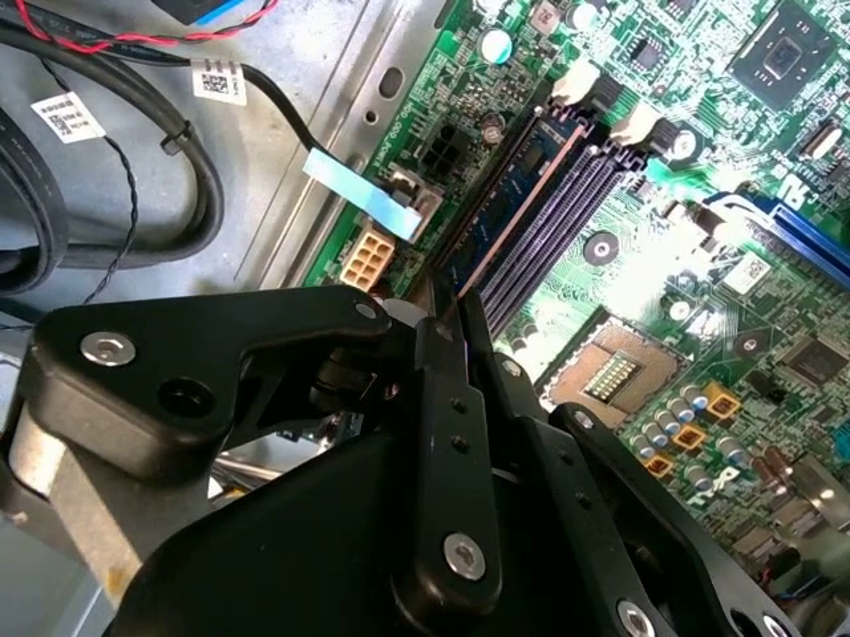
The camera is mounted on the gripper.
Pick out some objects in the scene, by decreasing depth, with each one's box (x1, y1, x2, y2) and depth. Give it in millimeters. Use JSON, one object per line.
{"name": "green motherboard", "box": [364, 0, 850, 572], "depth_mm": 202}
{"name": "thick black cable", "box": [0, 21, 223, 269], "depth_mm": 175}
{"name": "thick black cable", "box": [40, 58, 139, 305], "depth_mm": 151}
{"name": "thick black cable", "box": [0, 109, 69, 296], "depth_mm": 139}
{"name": "thick black cable", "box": [0, 0, 327, 153], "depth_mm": 126}
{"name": "red and black wire", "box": [15, 0, 279, 54], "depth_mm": 121}

